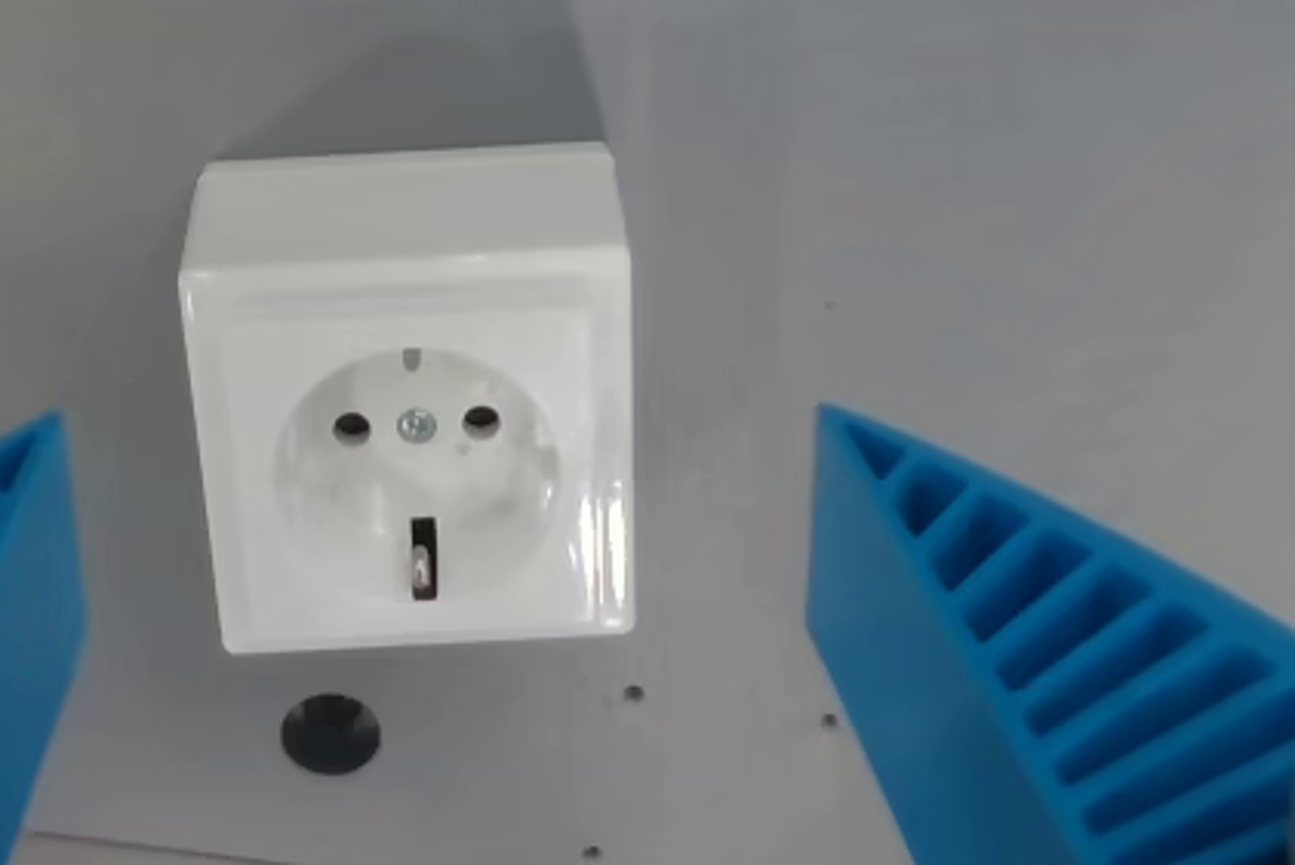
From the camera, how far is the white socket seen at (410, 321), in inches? 9.9
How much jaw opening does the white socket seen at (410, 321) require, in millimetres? 60
